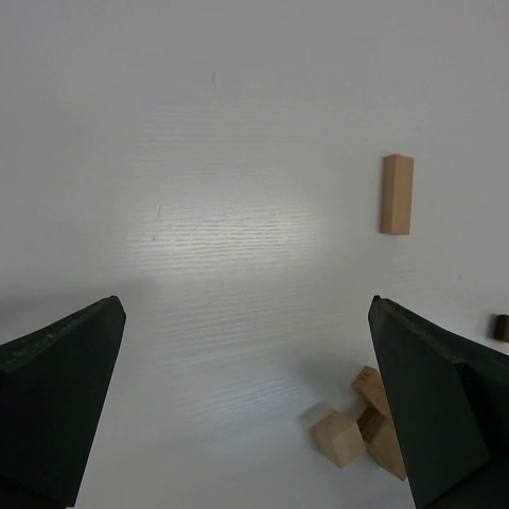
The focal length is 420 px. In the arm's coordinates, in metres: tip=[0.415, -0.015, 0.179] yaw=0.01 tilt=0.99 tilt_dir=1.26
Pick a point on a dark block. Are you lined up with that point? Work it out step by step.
Dark block: pixel (507, 326)
Spot straight below the gripper: (152, 291)
Offset right in the image ≈ 0.390 m
Offset up in the image ≈ -0.048 m
Image right, in the arm's axes = (cos(yaw), sin(yaw)) = (cos(0.01), sin(0.01)) = (1.000, 0.010)
Image up, in the arm's axes = (-sin(yaw), cos(yaw)) = (-0.010, 1.000)
Move = offset right × image right + offset up × image up = 0.390 × (1.000, 0.010) + (-0.048) × (-0.010, 1.000) = (0.390, -0.044) m
New position = tip + move = (0.415, -0.015) + (0.390, -0.044) = (0.805, -0.059) m
Length of the move = √(0.390² + (-0.044)²) = 0.392 m
Lined up (within 0.02 m)? 0.392 ≥ 0.02, so no
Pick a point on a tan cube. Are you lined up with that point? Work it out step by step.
Tan cube: pixel (337, 435)
Spot straight below the gripper: (152, 291)
Offset right in the image ≈ 0.148 m
Offset up in the image ≈ -0.122 m
Image right, in the arm's axes = (cos(yaw), sin(yaw)) = (cos(0.01), sin(0.01)) = (1.000, 0.010)
Image up, in the arm's axes = (-sin(yaw), cos(yaw)) = (-0.010, 1.000)
Move = offset right × image right + offset up × image up = 0.148 × (1.000, 0.010) + (-0.122) × (-0.010, 1.000) = (0.149, -0.121) m
New position = tip + move = (0.415, -0.015) + (0.149, -0.121) = (0.564, -0.136) m
Length of the move = √(0.149² + (-0.121)²) = 0.192 m
Lined up (within 0.02 m)? 0.192 ≥ 0.02, so no
